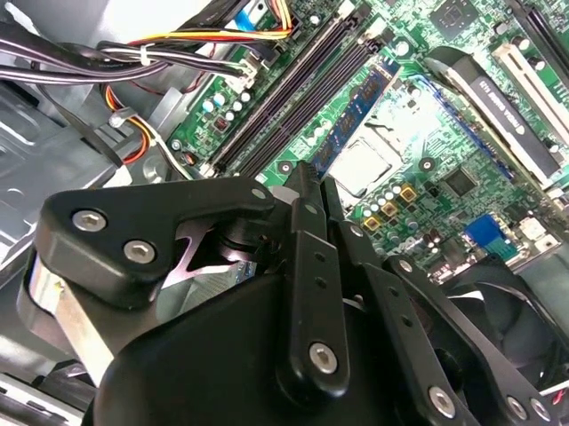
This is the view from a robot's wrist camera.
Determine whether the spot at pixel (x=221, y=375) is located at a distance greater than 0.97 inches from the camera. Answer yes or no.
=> Yes
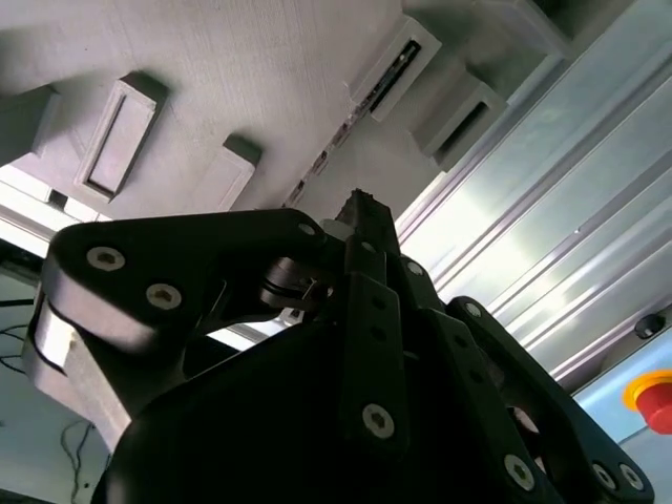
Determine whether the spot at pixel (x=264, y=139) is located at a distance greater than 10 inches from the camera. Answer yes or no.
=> No
